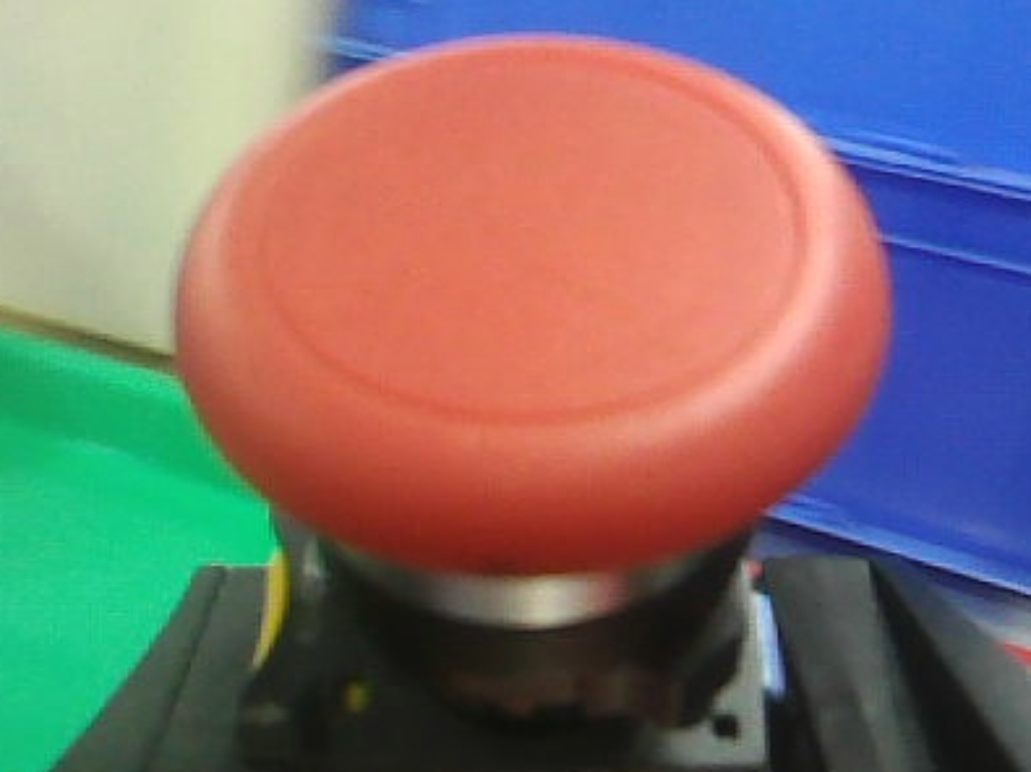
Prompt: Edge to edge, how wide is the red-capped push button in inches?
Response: 1.7 inches

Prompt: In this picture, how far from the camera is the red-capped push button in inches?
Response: 3.1 inches

